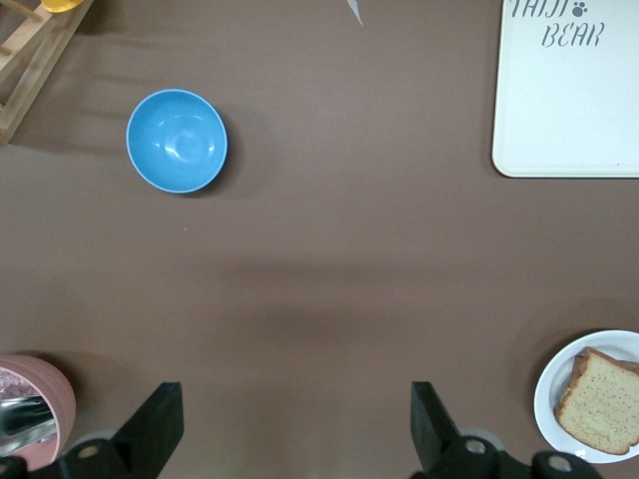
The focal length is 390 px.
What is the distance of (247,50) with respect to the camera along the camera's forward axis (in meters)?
0.537

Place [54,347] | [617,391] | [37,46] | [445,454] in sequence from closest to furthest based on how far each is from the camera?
[445,454], [37,46], [617,391], [54,347]

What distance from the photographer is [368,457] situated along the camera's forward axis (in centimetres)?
63.9

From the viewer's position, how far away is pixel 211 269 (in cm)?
59.1

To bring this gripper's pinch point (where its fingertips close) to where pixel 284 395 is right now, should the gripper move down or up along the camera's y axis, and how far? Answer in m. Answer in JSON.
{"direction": "down", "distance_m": 0.183}

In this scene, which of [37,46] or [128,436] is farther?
[37,46]

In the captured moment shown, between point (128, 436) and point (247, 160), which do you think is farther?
point (247, 160)

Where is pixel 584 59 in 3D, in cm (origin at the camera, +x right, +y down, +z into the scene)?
(36.4, -25.7, 53.4)

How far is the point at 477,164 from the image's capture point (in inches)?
22.03

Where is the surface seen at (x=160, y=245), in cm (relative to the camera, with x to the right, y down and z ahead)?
(-24.7, 0.3, 58.6)

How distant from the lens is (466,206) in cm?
57.0

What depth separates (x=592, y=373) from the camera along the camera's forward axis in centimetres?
56.9

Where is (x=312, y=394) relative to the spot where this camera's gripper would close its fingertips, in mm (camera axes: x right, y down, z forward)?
(-7, 181, 458)

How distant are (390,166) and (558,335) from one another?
377mm

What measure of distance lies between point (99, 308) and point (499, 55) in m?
0.704

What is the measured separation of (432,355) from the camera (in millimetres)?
609

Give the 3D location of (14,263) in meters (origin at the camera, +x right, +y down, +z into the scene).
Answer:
(-0.478, 0.031, 0.594)

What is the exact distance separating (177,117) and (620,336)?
2.375 feet

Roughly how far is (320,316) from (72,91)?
1.607 feet

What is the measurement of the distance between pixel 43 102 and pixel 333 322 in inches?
21.06

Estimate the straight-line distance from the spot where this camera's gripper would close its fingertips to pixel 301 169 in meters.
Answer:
0.435

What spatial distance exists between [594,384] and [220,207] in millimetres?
616

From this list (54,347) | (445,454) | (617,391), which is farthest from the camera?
(54,347)

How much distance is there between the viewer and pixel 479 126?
1.806 feet

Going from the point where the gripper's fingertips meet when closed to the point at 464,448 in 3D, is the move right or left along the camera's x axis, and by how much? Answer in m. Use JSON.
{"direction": "right", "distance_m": 0.048}

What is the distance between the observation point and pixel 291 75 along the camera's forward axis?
1.778 ft

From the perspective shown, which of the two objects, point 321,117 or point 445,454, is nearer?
point 445,454
